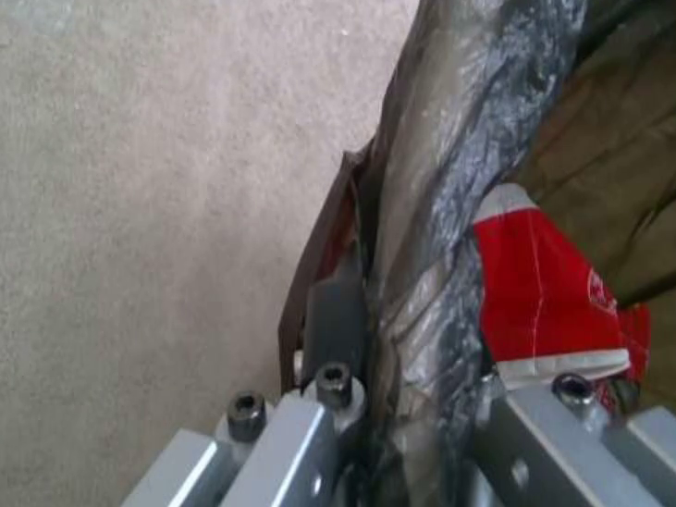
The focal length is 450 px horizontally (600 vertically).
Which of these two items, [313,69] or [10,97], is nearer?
[10,97]

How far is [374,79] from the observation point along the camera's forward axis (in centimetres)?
47.1

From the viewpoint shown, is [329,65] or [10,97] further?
[329,65]

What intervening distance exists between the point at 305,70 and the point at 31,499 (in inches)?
13.23

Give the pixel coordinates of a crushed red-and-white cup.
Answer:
(544, 287)

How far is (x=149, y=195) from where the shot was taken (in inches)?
13.98

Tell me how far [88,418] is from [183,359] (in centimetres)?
6.9

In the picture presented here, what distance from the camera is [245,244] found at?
378 millimetres

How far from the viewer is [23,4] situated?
1.118ft

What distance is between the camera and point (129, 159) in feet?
1.161

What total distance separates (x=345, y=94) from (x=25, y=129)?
270 mm

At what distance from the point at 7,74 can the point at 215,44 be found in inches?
6.20

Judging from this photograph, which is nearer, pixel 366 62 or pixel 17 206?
pixel 17 206

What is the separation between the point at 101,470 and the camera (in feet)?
1.003

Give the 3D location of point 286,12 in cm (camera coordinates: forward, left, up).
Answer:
(44.2, 5.0, 17.7)

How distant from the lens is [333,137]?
0.434 m

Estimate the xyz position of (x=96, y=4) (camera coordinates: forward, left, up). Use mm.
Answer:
(366, 196, 152)

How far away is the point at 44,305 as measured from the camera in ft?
1.023
